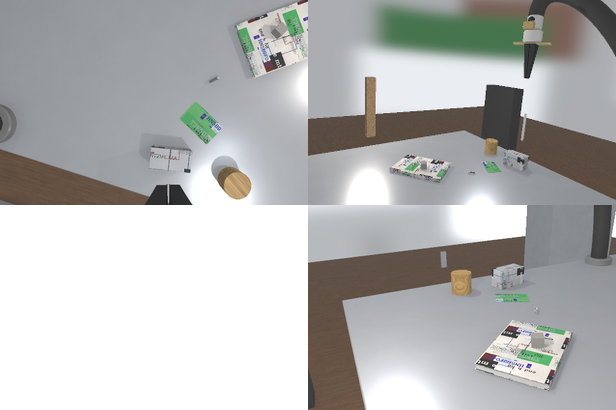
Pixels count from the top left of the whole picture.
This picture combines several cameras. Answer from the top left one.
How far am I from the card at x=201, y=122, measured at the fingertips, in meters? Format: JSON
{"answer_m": 0.362}

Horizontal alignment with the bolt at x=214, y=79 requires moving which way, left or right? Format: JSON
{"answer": "right"}

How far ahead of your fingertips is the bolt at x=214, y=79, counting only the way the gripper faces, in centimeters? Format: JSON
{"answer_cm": 35.0}

